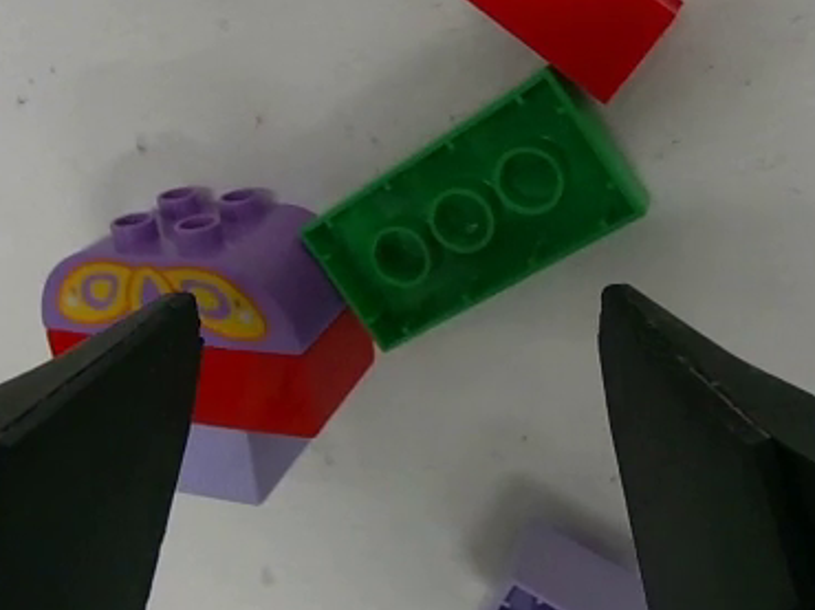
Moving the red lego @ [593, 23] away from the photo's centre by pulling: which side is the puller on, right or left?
Right

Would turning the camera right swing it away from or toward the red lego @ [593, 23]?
Toward

